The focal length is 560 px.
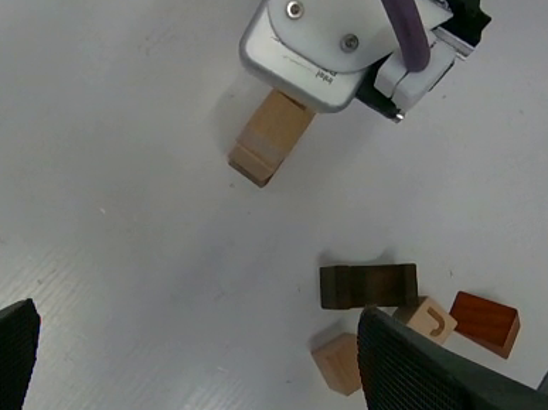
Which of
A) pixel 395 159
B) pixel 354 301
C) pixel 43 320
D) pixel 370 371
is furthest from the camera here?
pixel 395 159

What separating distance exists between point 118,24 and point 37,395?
0.840 ft

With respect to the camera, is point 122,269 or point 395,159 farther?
point 395,159

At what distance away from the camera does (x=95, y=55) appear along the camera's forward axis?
37.8 centimetres

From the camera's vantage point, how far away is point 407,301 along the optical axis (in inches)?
15.14

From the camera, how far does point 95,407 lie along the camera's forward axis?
0.34 meters

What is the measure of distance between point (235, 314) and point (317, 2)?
0.25m

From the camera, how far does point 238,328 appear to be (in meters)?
0.38

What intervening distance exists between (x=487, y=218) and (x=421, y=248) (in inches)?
2.45

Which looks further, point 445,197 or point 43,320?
point 445,197

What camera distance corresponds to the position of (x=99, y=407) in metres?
0.34

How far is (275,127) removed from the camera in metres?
0.32

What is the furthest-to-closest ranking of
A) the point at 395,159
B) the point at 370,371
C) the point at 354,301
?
1. the point at 395,159
2. the point at 354,301
3. the point at 370,371

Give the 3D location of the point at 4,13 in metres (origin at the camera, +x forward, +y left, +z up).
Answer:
(0.364, 0.181, 0.129)

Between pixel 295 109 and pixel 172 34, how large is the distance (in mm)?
140

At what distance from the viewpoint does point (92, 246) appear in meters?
0.36

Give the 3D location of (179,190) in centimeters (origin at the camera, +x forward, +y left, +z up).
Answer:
(37.9, 6.5, 1.0)

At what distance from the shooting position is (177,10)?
15.72 inches

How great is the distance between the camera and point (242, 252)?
385mm

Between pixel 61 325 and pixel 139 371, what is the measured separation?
59 mm

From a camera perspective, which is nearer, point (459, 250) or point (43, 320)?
point (43, 320)

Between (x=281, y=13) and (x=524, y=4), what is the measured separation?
381 mm

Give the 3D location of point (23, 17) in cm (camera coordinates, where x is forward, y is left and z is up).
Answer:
(36.7, 16.9, 12.7)
